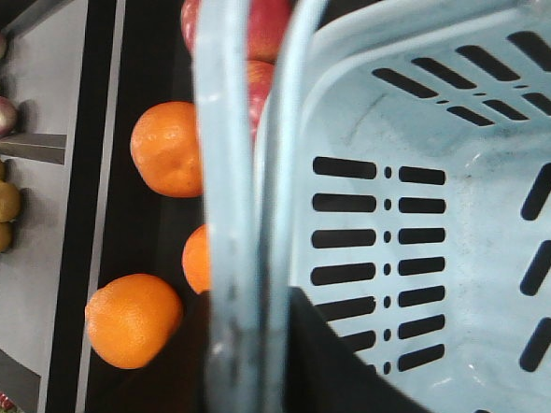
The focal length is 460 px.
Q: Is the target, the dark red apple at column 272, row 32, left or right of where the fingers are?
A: right
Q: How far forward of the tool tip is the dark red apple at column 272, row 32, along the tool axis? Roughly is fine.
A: 0.29 meters
